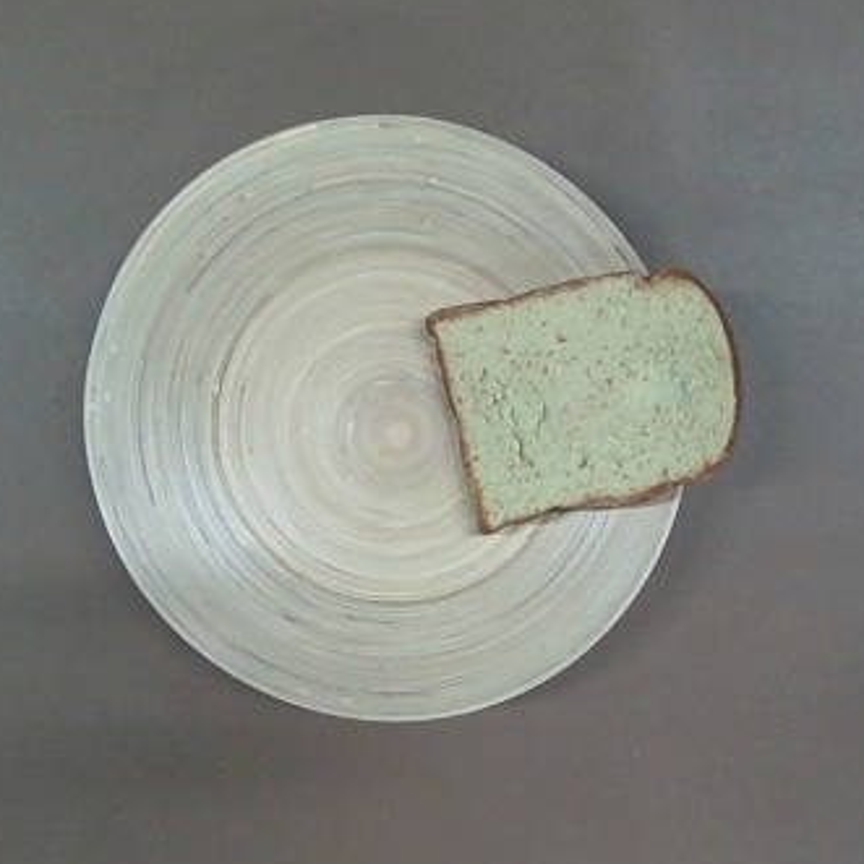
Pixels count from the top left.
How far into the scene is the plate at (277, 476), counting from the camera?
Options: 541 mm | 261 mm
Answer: 541 mm
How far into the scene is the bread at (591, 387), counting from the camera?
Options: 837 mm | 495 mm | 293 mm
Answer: 495 mm
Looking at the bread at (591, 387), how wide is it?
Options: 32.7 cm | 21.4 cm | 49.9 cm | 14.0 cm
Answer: 14.0 cm
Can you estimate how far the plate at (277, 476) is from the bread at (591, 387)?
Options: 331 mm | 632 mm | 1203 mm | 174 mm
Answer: 174 mm
